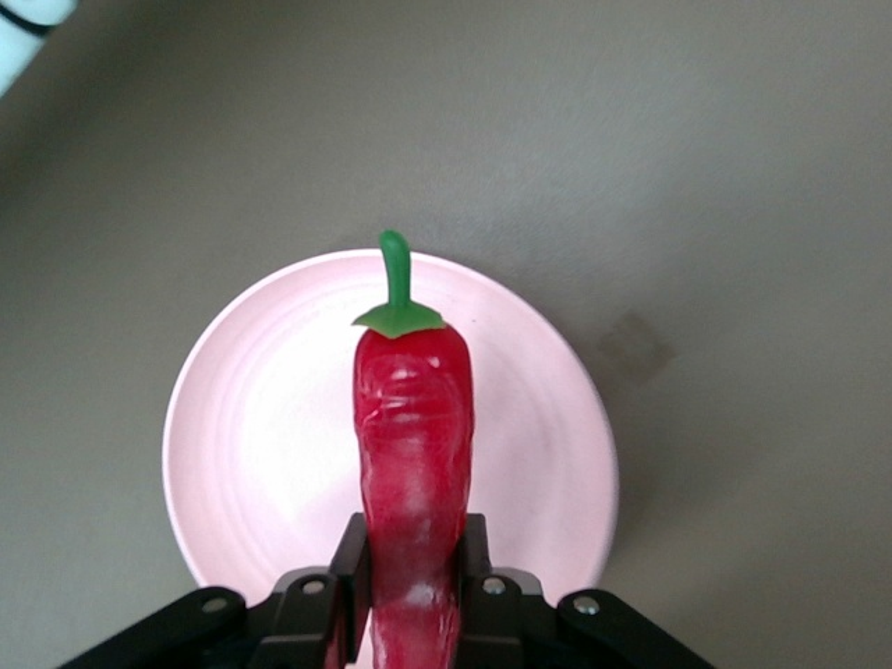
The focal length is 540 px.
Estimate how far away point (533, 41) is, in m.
0.23
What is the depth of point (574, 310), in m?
0.24
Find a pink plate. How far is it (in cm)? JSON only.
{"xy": [261, 460], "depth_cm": 25.7}
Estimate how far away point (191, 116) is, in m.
0.25
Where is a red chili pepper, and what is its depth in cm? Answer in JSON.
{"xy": [413, 400], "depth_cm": 12.9}
